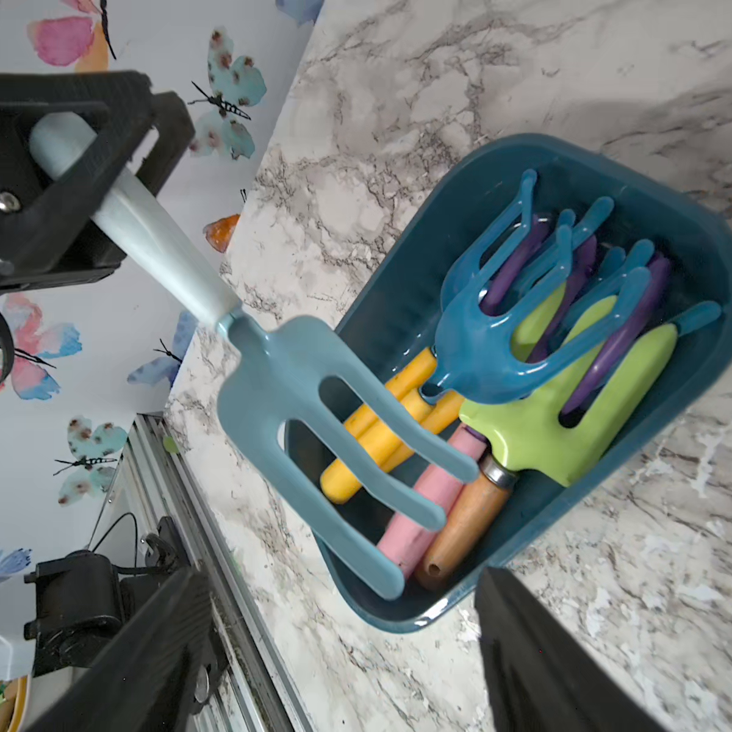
Q: The rake seen at (312, 406), left or right of the fingertips, and how much? (in cm)
A: left: 0.8 centimeters
Q: If we only count the gripper's forward direction, how far is the rake seen at (312, 406) from the fingertips?
1: 6.7 centimeters
2: 3.8 centimeters
3: 1.3 centimeters
4: 2.2 centimeters
A: 1
